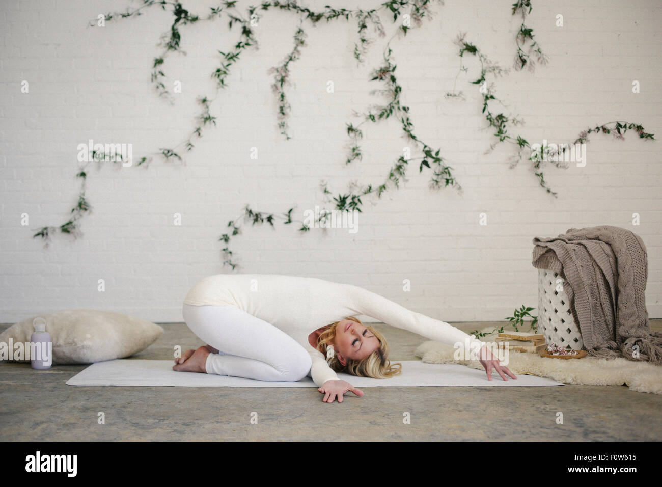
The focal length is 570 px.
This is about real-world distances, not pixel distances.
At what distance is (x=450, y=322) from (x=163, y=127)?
2721 millimetres

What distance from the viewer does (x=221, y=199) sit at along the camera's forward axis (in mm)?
4430

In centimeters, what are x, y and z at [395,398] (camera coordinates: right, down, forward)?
(26, 61, 225)

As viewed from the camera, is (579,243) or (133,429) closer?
(133,429)

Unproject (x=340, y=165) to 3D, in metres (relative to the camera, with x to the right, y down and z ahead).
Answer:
(0.08, -0.61, 4.44)

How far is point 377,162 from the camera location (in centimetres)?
445

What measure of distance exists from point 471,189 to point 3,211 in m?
3.63

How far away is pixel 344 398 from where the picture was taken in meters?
2.26

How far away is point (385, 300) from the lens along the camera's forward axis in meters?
2.42

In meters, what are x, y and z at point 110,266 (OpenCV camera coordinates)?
(-1.71, 0.18, 4.41)

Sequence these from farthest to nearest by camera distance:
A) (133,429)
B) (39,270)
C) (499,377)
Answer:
(39,270) → (499,377) → (133,429)

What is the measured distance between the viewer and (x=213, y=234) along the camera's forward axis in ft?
14.5

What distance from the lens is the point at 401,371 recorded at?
2666 mm

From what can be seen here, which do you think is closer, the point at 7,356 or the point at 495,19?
the point at 7,356

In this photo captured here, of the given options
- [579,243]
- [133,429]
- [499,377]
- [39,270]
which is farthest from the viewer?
[39,270]

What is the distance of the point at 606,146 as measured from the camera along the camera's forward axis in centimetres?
449

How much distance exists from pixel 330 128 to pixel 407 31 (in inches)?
38.0

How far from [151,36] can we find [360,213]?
6.98ft

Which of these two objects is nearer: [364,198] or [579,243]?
[579,243]

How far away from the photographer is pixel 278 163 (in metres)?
4.43

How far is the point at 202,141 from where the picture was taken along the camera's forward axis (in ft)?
14.5

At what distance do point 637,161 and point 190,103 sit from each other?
11.7 ft

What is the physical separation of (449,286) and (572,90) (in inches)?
71.8
